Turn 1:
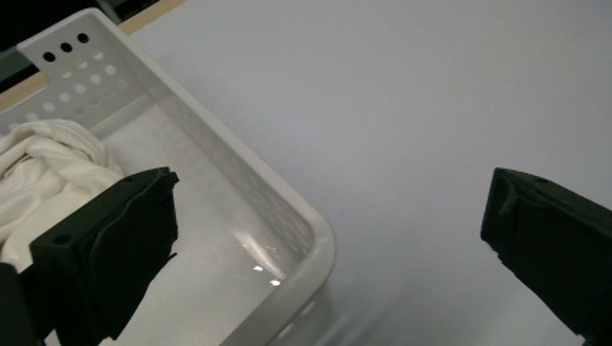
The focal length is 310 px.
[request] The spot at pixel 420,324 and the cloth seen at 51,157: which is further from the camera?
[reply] The cloth seen at 51,157
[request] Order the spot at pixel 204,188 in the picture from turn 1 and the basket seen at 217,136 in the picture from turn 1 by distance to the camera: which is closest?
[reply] The basket seen at 217,136 in the picture from turn 1
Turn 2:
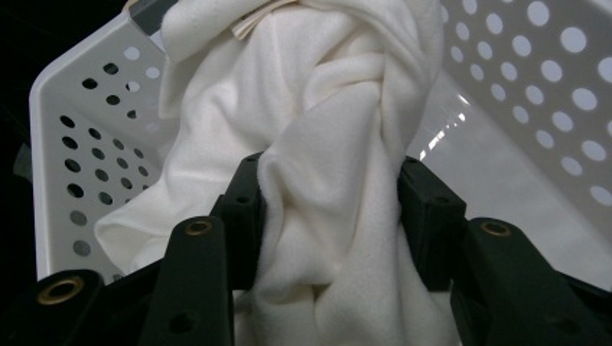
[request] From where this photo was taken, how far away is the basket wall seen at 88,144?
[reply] Roughly 16.9 cm
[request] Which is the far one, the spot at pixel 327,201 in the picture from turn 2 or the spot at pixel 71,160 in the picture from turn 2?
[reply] The spot at pixel 71,160 in the picture from turn 2
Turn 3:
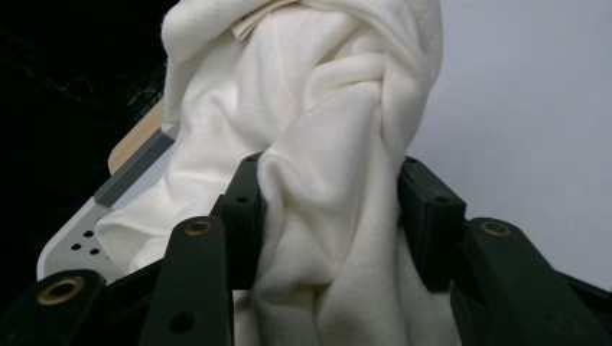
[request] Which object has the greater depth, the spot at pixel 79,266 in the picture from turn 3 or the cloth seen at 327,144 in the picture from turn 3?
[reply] The spot at pixel 79,266 in the picture from turn 3
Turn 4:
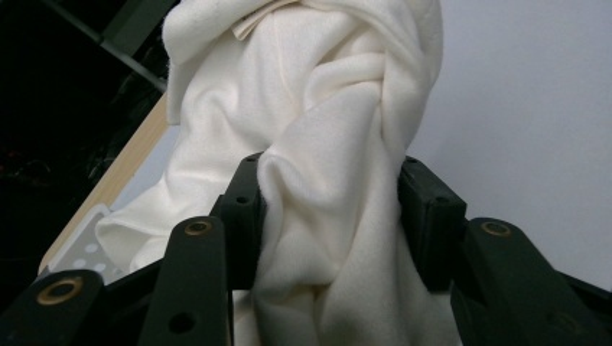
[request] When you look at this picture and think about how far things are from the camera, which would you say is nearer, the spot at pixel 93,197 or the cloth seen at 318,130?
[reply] The cloth seen at 318,130
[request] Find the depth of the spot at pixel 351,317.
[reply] Roughly 7.0 cm
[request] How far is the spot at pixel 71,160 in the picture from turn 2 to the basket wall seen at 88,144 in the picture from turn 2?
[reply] Roughly 1.8 cm
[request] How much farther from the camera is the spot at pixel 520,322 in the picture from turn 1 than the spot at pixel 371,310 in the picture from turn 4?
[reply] 7.9 cm
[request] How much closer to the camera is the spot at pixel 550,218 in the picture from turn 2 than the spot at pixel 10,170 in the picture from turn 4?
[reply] 126.4 cm
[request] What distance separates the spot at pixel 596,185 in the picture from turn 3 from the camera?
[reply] Roughly 17.7 cm
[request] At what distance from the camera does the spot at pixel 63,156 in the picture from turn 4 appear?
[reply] Roughly 161.8 cm
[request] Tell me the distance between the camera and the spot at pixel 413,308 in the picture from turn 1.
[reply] Roughly 16.1 cm
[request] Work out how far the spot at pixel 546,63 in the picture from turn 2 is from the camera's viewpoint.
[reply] Roughly 11.5 cm
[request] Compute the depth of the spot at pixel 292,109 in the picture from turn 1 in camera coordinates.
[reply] Roughly 25.8 cm
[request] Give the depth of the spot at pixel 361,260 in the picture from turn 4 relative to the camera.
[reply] Roughly 7.3 cm
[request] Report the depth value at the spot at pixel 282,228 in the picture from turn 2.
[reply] Roughly 7.9 cm
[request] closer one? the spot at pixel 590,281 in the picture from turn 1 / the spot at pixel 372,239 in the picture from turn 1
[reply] The spot at pixel 590,281 in the picture from turn 1
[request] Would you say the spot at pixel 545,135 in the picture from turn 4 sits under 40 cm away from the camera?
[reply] Yep
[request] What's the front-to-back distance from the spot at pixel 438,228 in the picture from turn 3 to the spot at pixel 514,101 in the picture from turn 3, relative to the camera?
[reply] Roughly 14.2 cm
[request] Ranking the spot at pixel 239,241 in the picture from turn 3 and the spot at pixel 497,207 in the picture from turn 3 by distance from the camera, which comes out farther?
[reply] The spot at pixel 497,207 in the picture from turn 3
